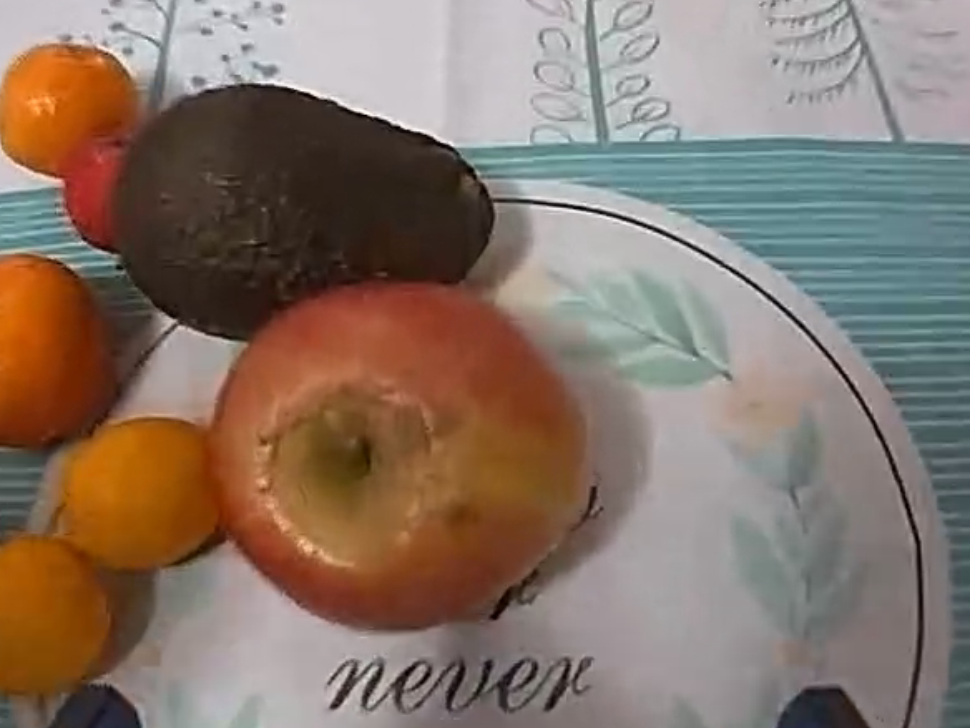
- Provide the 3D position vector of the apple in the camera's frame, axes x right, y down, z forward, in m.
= (-0.009, 0.004, 0.166)
